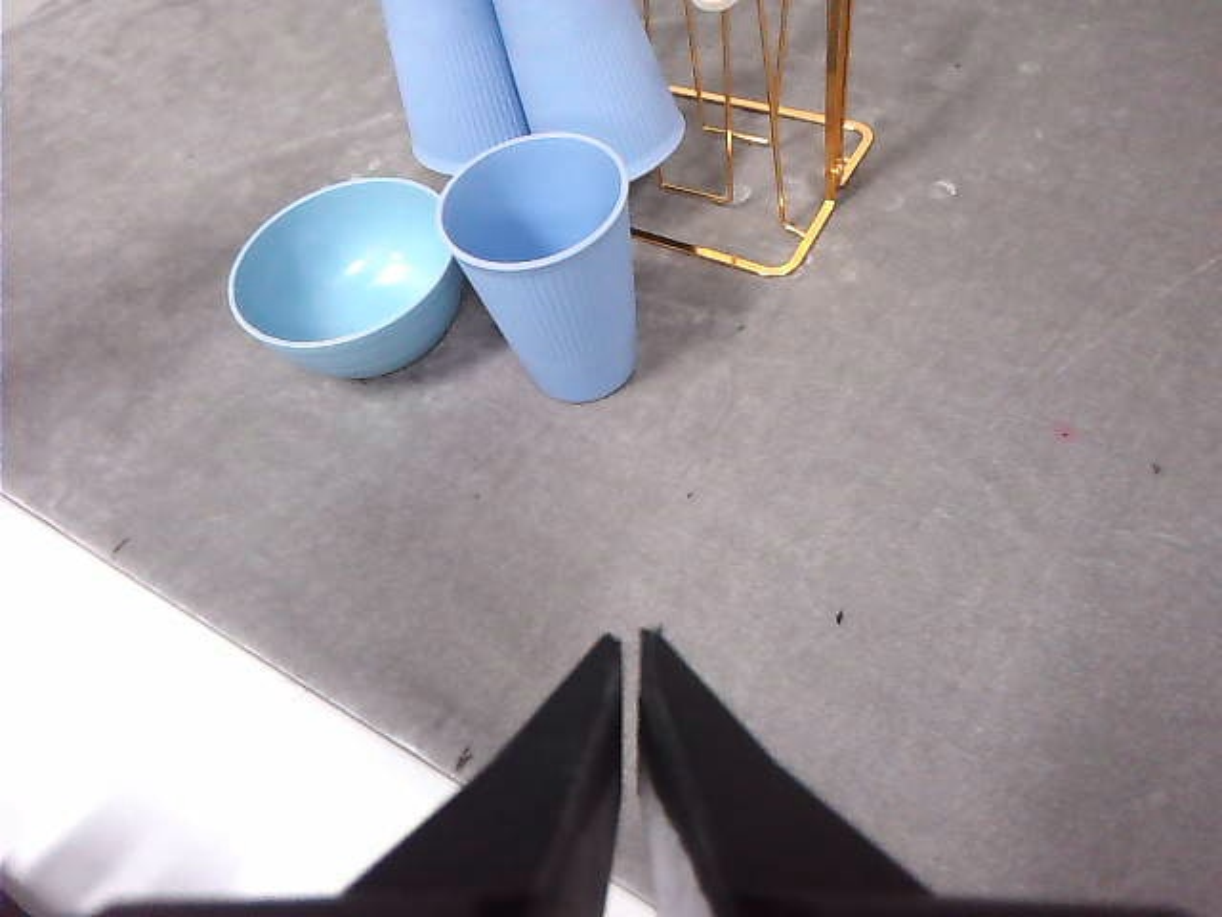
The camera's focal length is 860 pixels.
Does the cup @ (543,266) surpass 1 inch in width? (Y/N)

Y

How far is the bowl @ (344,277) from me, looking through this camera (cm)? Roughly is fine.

Roughly 49 centimetres.

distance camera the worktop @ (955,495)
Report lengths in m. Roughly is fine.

0.37 metres, roughly.

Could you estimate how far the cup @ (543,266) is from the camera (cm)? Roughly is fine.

Estimated at 34 centimetres.

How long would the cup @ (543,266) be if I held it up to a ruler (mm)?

About 120 millimetres, I think.

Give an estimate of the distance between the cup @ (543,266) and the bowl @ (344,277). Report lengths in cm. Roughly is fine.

Looks like 20 centimetres.

